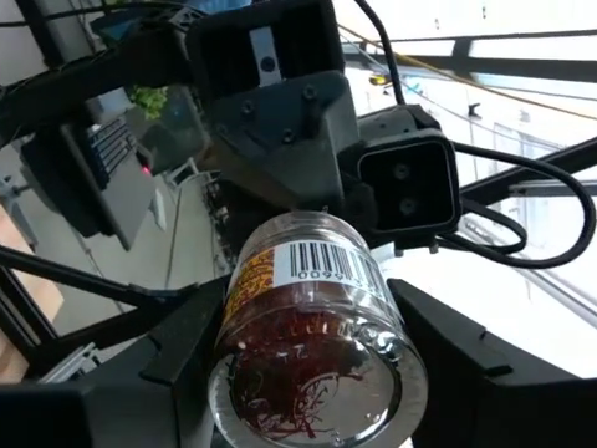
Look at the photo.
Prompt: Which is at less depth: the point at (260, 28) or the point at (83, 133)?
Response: Looks like the point at (260, 28).

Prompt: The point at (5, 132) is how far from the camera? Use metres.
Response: Its depth is about 0.476 m.

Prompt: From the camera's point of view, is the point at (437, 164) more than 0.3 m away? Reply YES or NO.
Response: NO.

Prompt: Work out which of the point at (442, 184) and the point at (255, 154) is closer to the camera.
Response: The point at (255, 154).

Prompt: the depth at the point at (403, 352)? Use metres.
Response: Estimated at 0.073 m.

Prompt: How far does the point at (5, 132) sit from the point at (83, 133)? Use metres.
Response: Around 0.519 m.

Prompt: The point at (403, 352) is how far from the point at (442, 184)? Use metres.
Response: 0.146 m or so.

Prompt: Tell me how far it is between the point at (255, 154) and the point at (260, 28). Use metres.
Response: It's about 0.063 m.

